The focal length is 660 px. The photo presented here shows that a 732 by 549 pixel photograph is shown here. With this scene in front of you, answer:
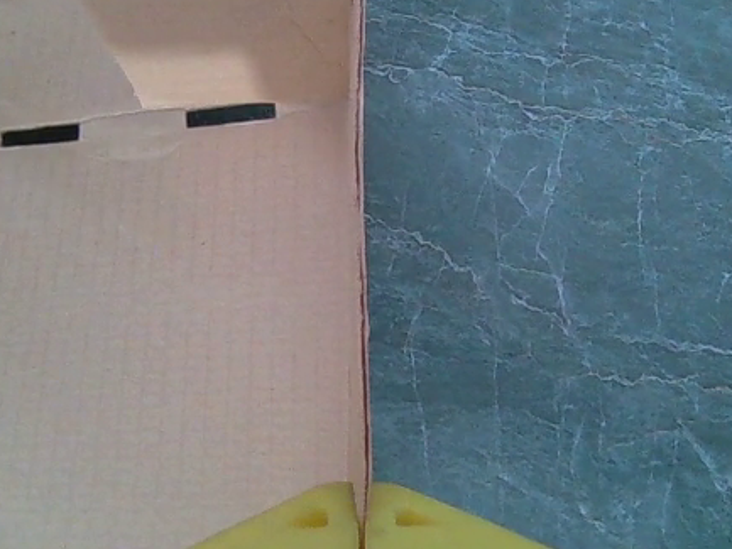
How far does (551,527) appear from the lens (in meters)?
0.141

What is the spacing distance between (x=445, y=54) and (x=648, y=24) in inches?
2.52

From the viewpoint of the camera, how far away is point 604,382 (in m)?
0.153

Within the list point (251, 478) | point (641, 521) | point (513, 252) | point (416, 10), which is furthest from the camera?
point (416, 10)

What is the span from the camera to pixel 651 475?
0.481ft

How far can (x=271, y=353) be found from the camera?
0.420 feet

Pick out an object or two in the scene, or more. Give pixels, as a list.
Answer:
- upright side wall (354,288)

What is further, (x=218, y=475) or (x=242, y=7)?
(x=242, y=7)

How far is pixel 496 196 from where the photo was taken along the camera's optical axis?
0.169 metres

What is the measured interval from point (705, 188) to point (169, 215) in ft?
0.450

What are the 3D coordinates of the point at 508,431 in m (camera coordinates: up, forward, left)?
(-0.035, 0.148, -0.032)

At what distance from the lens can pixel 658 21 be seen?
196 millimetres

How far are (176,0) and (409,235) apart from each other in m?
0.077

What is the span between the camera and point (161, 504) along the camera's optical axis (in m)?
0.120

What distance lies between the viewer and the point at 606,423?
15.0 centimetres

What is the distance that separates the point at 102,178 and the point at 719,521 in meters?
0.154

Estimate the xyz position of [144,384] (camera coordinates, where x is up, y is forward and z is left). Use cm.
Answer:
(-2.1, 12.7, 4.3)

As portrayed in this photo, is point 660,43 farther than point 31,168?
Yes
